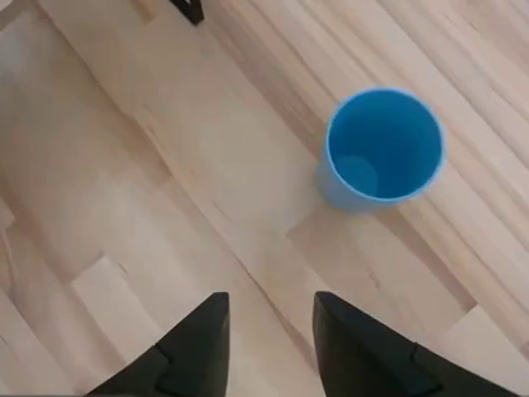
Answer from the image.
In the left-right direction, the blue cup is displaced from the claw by 11.1 cm to the right.
